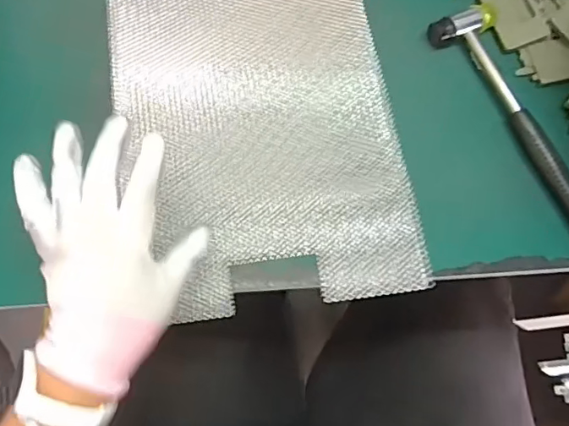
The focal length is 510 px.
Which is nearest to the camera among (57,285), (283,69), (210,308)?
(57,285)

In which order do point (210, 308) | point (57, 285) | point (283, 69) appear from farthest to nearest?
1. point (283, 69)
2. point (210, 308)
3. point (57, 285)

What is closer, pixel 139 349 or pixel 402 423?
pixel 139 349

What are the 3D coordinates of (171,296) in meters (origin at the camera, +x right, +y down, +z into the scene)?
(-0.082, 0.059, 0.373)

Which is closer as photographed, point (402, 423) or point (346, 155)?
point (346, 155)

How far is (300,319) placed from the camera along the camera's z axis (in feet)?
3.441

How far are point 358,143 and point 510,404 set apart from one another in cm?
32.7

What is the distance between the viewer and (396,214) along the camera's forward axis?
1.476 ft

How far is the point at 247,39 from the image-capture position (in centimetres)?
48.9

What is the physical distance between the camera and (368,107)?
1.541ft

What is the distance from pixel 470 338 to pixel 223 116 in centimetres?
36.2

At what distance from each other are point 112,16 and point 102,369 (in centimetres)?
32.6

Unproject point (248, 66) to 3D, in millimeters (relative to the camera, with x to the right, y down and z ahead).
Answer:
(-35, -141, 480)

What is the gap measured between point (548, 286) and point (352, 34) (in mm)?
868

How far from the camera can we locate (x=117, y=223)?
1.123 ft

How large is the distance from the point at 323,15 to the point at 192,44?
0.133 m

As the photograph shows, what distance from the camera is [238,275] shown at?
1.446 ft

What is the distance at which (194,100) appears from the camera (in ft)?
1.527

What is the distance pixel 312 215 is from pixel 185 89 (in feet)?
0.546

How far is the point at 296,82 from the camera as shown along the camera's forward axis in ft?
1.564

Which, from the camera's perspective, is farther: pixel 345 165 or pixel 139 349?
pixel 345 165

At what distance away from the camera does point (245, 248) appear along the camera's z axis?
44.4 centimetres

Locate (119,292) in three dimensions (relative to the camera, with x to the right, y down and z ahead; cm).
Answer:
(-11.1, 5.3, 34.5)
